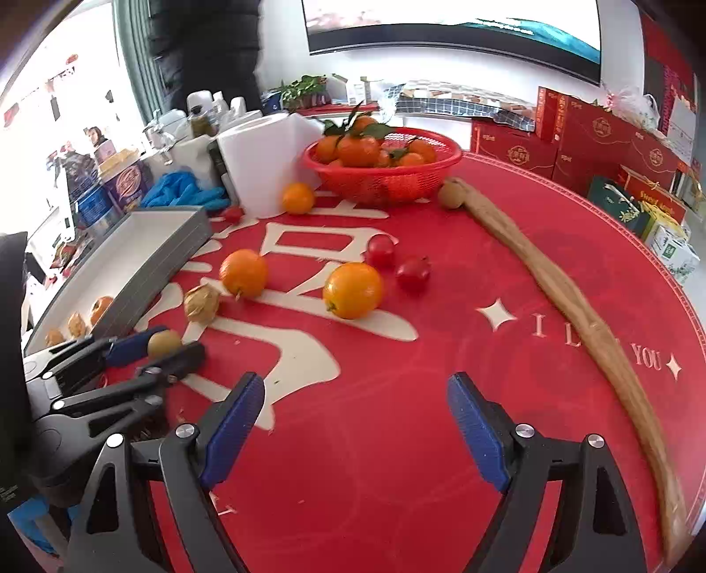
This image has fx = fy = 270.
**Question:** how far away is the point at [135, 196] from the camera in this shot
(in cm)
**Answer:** 28.9 cm

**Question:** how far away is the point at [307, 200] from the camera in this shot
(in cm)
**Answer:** 24.5 cm

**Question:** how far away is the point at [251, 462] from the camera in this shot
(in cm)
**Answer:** 11.5 cm

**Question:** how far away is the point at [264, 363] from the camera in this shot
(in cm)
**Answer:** 15.4 cm

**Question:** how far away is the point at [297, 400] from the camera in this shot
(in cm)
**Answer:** 13.7 cm

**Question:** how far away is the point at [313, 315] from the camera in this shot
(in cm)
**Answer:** 17.5 cm

